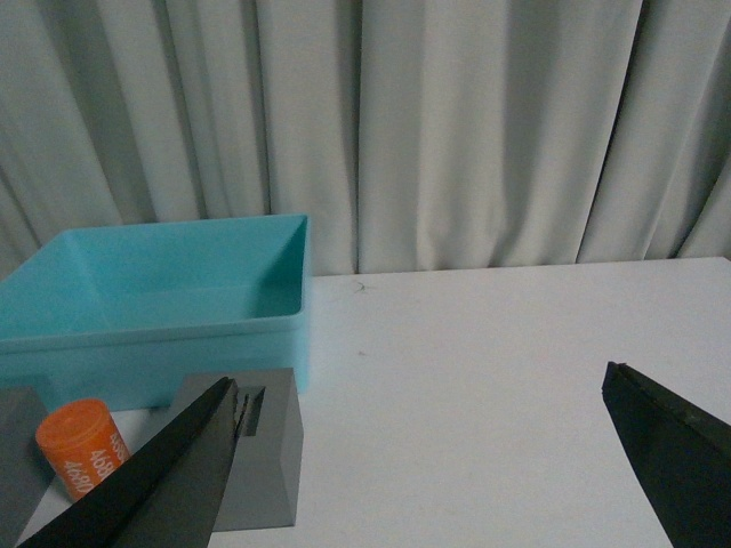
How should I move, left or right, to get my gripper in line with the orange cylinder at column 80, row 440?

Left.

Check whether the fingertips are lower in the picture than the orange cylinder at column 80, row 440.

No.

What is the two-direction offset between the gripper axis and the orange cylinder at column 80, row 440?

20.8 centimetres left / 18.5 centimetres down.

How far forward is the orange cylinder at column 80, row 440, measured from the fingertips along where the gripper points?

~13.9 centimetres.

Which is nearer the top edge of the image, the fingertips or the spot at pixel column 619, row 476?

The fingertips.

